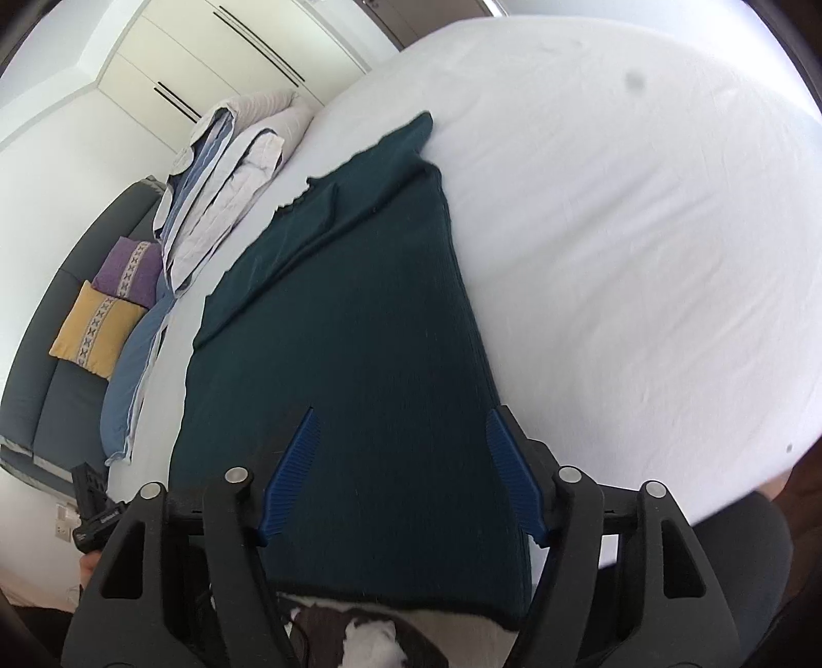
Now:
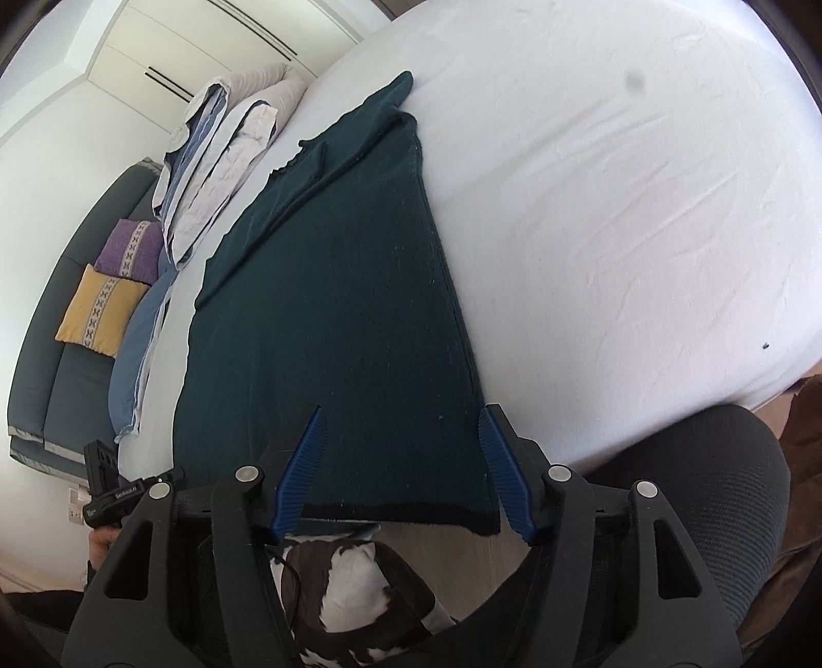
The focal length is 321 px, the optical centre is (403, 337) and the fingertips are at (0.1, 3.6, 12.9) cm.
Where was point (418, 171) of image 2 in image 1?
[448, 238]
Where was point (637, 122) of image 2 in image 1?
[690, 203]
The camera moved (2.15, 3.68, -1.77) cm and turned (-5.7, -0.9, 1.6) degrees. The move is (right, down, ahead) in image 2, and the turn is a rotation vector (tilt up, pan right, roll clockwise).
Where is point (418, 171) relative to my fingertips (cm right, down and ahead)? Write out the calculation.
In image 1: (448, 238)
Lens distortion: large, but it has little effect on this depth
Without the rotation = (448, 238) rotated by (5.7, 0.9, -1.6) degrees = (452, 200)
Shift in x = 452 − 418 = 34 px
Pixels from centre = 452 − 403 = 49 px
Depth = (focal length × move right − pixels from centre × move ahead) / shift = (321 × 2.15 − 49 × (-1.77)) / 34 = (690.15 − (-86.73)) / 34 = 776.88 / 34 = 22.8 cm
Right of the camera ≈ 1.2 cm
Down from the camera ≈ -12.9 cm
Offset = (right, down, depth) − fingertips = (1.2, -12.9, 22.8) − (0.1, 3.6, 12.9) = (1.1, -16.5, 9.9) cm
Between the fingers? no
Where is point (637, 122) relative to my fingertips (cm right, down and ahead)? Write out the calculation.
In image 1: (690, 203)
Lens distortion: too large to triangulate
Depth by eye ≈ 12.3 cm
Right of the camera ≈ 14.5 cm
Down from the camera ≈ -13.3 cm
Offset = (right, down, depth) − fingertips = (14.5, -13.3, 12.3) − (0.1, 3.6, 12.9) = (14.4, -16.9, -0.6) cm
Between the fingers? no
